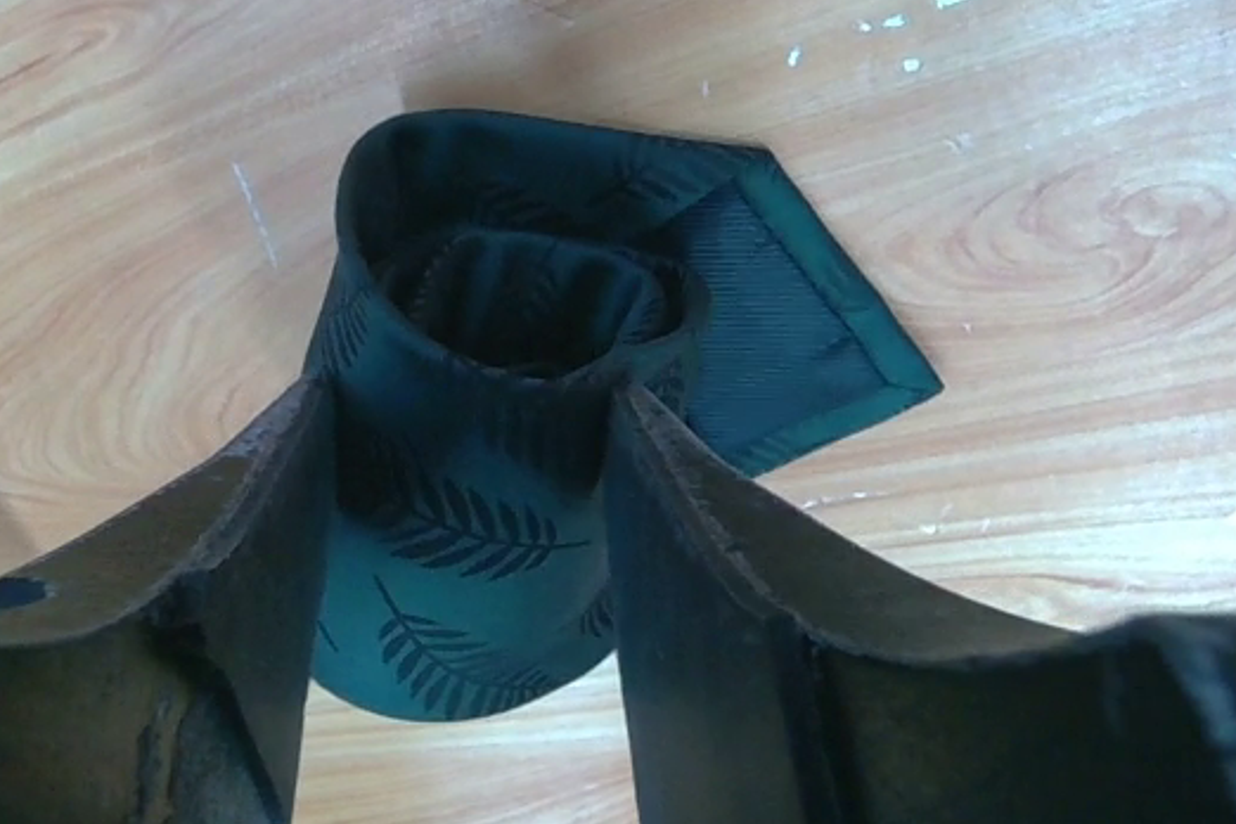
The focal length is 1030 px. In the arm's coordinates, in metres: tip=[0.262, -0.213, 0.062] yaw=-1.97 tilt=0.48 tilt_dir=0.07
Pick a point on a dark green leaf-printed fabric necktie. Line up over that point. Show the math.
Dark green leaf-printed fabric necktie: pixel (576, 259)
Spot straight below the gripper: (470, 399)
Gap right in the picture: about 0.011 m
Gap up in the picture: about 0.009 m
Picture right, in the arm's axes = (cos(yaw), sin(yaw)) = (cos(-1.97), sin(-1.97)) = (-0.389, -0.921)
Picture up, in the arm's axes = (-sin(yaw), cos(yaw)) = (0.921, -0.389)
Move = gap right * picture right + gap up * picture up = 0.011 * (-0.389, -0.921) + 0.009 * (0.921, -0.389) = (0.004, -0.014) m
Target = tip + move = (0.262, -0.213) + (0.004, -0.014) = (0.266, -0.227) m
Distance to move = sqrt(0.004^2 + (-0.014)^2) = 0.015 m
Lined up before the move (within 0.02 m)? 0.015 < 0.02, so yes
